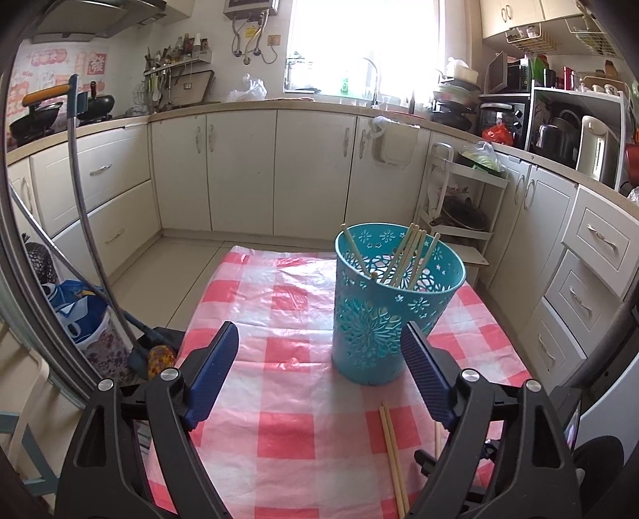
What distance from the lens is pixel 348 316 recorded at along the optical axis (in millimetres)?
224

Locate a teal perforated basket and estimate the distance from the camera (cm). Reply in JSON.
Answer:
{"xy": [393, 304], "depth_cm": 18.3}

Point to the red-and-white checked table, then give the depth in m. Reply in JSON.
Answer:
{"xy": [287, 431], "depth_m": 0.205}

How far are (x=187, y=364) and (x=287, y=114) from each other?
1.166 m

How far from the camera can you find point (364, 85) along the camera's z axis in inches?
53.05

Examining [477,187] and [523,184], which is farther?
[477,187]

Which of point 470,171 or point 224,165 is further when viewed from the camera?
point 224,165

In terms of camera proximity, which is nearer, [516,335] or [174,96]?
[516,335]

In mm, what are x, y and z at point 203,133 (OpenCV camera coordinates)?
(-578, -641, 1031)

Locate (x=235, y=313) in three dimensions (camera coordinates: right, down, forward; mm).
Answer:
(-121, 80, 340)

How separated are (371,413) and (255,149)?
3.831 ft

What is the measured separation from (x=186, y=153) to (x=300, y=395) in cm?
129.6

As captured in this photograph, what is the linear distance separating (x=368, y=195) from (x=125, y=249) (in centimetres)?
130.6

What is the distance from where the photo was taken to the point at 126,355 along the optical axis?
1.829ft

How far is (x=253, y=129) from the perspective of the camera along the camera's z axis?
1033mm

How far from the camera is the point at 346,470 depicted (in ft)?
0.561

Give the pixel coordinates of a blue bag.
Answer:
(80, 315)

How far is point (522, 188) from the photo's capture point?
2.498 feet

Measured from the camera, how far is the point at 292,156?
110.2cm

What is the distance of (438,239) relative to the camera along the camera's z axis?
0.251 meters

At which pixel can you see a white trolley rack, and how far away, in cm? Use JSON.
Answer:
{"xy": [474, 175], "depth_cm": 83.8}
